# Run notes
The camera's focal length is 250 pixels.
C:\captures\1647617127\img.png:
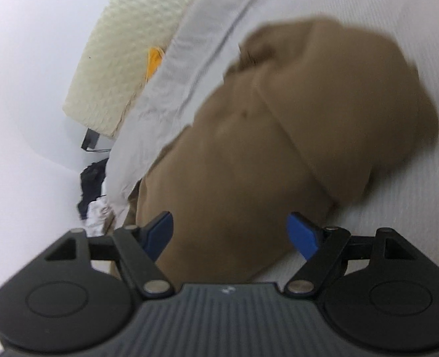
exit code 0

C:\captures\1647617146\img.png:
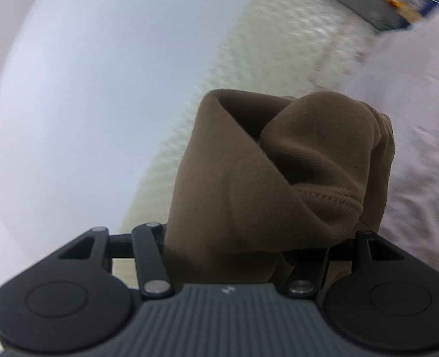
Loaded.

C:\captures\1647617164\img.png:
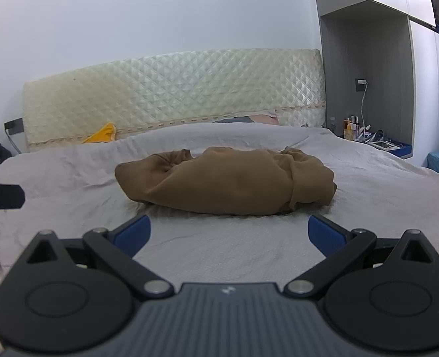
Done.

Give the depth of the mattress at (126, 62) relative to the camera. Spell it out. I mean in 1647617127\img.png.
One thousand twenty-nine millimetres
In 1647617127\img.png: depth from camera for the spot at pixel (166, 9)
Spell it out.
Eight hundred eighty-nine millimetres
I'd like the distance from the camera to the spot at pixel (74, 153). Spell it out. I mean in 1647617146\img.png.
One thousand one hundred sixty-nine millimetres
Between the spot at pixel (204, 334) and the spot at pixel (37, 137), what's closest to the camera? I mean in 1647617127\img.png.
The spot at pixel (204, 334)
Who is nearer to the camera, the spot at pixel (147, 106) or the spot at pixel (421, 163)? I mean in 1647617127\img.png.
The spot at pixel (421, 163)
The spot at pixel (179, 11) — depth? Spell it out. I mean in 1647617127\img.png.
Nine hundred millimetres
